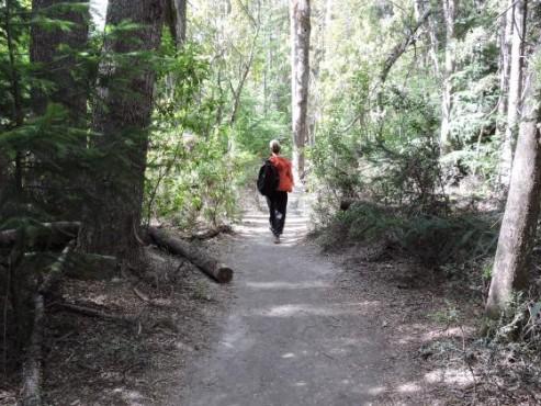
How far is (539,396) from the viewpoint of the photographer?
12.9 ft

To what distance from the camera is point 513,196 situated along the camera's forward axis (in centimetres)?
463

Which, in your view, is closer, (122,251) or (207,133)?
(122,251)

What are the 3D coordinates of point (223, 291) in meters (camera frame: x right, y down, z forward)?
(-0.68, 1.26, 6.96)

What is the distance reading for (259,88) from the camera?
42990mm

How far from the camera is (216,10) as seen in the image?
2476 cm

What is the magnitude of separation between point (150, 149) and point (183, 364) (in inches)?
173

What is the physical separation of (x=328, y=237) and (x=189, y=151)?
319 centimetres

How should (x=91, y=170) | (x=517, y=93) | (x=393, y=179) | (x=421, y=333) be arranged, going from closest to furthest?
(x=91, y=170) → (x=421, y=333) → (x=393, y=179) → (x=517, y=93)

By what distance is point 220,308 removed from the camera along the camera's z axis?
6284mm

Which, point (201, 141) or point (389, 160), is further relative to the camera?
point (201, 141)

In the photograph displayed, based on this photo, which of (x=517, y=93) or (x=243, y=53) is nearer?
(x=517, y=93)

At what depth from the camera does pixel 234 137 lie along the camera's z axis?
14.1 metres

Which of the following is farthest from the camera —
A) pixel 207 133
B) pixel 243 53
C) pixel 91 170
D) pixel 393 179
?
pixel 243 53

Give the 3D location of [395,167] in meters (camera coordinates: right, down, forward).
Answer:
(2.02, -0.58, 7.97)

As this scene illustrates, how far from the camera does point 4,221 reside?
3.54 metres

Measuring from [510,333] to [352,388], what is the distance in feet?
5.03

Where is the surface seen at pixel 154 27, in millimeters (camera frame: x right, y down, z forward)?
(-1556, -2339, 6483)

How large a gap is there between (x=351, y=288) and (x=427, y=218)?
1.51m

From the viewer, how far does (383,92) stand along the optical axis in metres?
8.43

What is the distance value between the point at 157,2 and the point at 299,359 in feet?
16.0

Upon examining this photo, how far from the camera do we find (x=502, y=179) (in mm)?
8960

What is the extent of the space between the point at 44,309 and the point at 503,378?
13.8ft
